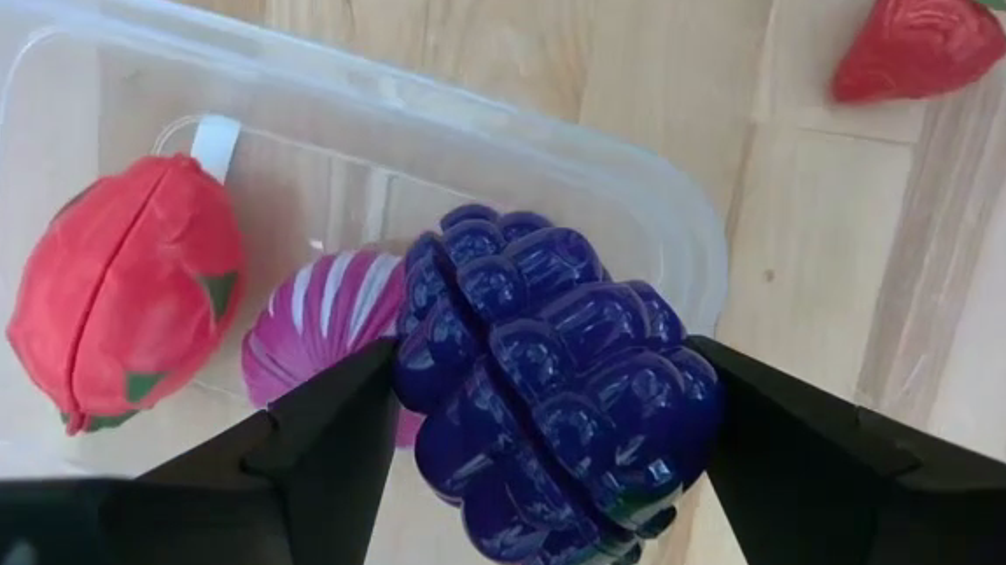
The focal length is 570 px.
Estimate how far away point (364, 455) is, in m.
0.084
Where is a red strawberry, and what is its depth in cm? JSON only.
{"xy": [919, 35], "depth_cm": 13.2}
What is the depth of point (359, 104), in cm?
16.4
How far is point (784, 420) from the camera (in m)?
0.074
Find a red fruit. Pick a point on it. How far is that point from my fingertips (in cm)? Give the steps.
Where the fingertips would meet: pixel (547, 367), depth ≈ 11.0 cm
Red fruit: pixel (123, 289), depth ≈ 12.8 cm
Ahead = object depth − fingertip depth = 12.8 − 11.0 = 1.8 cm
Right of the fingertips ≈ -9.5 cm
Down from the fingertips ≈ -1.4 cm
Total distance = √(ahead² + right² + down²) = √(1.8² + (-9.5)² + (-1.4)²) = 9.8 cm
